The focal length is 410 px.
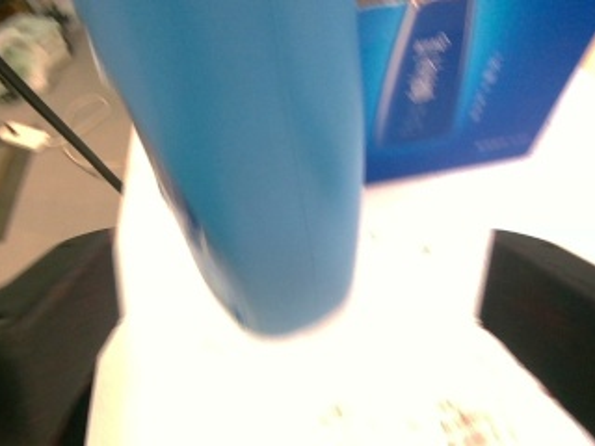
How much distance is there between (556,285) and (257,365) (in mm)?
231

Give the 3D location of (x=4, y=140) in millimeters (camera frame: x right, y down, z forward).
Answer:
(-1263, -358, 1624)

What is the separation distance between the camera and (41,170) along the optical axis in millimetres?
1484

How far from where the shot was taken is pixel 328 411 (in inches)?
10.17

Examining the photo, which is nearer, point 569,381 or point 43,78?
point 569,381

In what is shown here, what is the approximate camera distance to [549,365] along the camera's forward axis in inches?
3.20

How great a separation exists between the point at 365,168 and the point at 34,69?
218.4 cm

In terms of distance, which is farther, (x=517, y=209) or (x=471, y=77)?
(x=517, y=209)

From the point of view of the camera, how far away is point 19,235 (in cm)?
127.5

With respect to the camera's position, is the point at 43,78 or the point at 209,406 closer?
the point at 209,406

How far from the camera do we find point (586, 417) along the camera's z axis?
0.244 feet

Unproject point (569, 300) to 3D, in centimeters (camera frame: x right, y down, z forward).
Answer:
(4.7, 1.3, 7.4)

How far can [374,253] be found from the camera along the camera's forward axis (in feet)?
1.086

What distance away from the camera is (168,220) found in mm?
365

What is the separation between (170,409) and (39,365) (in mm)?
232

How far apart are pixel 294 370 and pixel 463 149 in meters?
0.235

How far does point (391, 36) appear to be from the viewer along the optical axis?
266 mm

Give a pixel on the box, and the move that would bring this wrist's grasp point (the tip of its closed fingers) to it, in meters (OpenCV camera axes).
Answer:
[463,84], offset (0.123, -0.108, 0.195)

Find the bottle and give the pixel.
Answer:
(238, 157)
